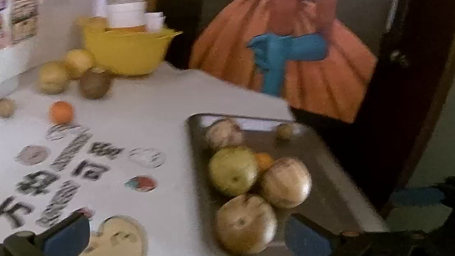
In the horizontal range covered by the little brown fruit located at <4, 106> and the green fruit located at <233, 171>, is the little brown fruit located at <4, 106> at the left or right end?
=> left
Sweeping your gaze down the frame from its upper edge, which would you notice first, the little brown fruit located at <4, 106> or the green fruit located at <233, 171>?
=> the little brown fruit
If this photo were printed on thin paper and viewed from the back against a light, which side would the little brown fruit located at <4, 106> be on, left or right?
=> right
